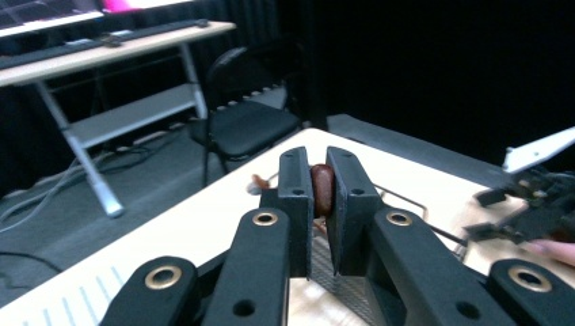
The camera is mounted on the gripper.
(1) Say the depth of the point at (316, 46). Report lengths in m. Tell me briefly.
Solution: Maybe 1.461m.
(2) what's the gap in depth from the point at (563, 88) to the point at (465, 59)
Report lengths in m. Tell me briefly.
Solution: Approximately 0.186m.
(3) Figure out whether the point at (293, 120) or the point at (209, 93) is nearer the camera. Tell me briefly.
Solution: I'd say the point at (209, 93).
(4) Would the point at (231, 55) be more than 1.7m from the camera in this shot? Yes or no?
Solution: No
(5) how far the point at (465, 59) from the point at (209, 93)
Report lengths in m. Tell me briefly.
Solution: Close to 1.096m.
(6) what is distance of the point at (471, 82) to the camera
Report lengths in m. Tell me briefly.
Solution: The depth is 1.275m.
